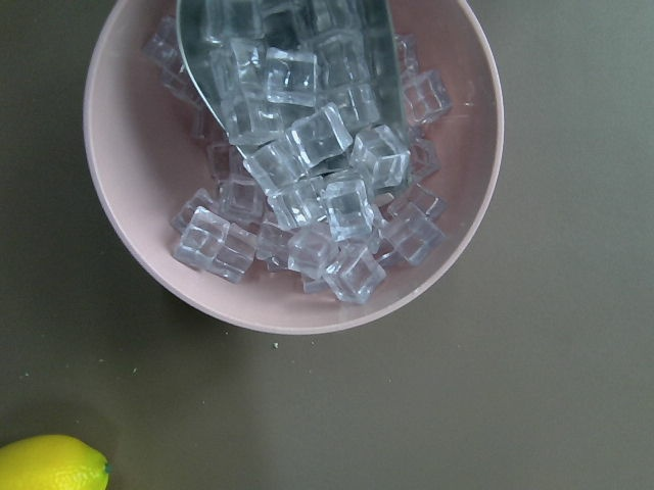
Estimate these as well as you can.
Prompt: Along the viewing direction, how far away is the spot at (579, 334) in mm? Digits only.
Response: 340

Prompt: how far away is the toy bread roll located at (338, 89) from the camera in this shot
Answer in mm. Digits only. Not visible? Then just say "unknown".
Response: unknown

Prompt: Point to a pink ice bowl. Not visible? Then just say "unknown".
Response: (291, 174)

